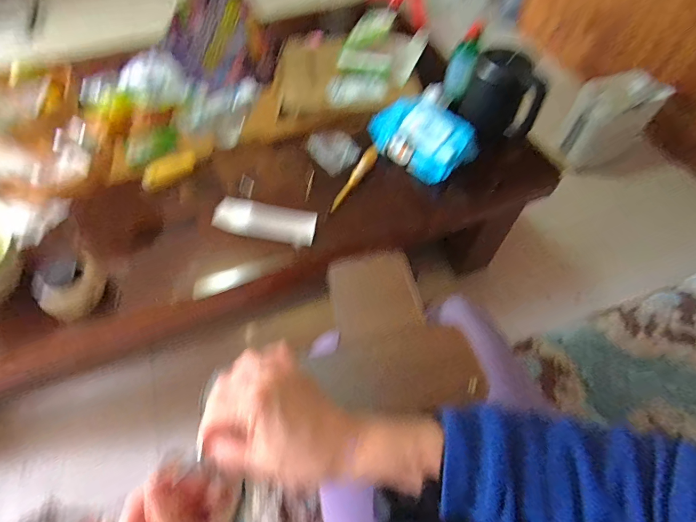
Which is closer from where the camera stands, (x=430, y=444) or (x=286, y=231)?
(x=430, y=444)

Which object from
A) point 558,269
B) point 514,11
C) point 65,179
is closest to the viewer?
point 65,179

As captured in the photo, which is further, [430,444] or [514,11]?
[514,11]

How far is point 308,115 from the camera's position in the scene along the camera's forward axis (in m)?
0.86

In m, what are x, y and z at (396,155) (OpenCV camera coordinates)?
(0.104, -0.228, 0.765)

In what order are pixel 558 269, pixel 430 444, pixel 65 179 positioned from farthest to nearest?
pixel 558 269, pixel 65 179, pixel 430 444

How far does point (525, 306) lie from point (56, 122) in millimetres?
1317

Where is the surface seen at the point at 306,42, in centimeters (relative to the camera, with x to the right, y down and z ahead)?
(-11.9, -62.3, 99.8)

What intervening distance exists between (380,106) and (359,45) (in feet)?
0.62

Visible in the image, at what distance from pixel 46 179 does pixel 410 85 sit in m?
0.80

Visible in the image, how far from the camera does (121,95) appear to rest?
2.640 ft

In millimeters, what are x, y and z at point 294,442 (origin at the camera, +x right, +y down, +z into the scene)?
(-40, 132, 273)

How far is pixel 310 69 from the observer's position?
918 mm

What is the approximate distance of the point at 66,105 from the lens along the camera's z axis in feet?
2.07

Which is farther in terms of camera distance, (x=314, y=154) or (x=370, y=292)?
(x=314, y=154)

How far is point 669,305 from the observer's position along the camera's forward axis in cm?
68.0

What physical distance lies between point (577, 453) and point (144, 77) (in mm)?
1046

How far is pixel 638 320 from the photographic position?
678 millimetres

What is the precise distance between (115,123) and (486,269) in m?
1.15

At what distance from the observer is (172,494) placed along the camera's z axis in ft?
0.90

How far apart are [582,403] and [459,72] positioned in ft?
2.26

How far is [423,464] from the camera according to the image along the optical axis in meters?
0.28

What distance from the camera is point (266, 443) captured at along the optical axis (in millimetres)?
277
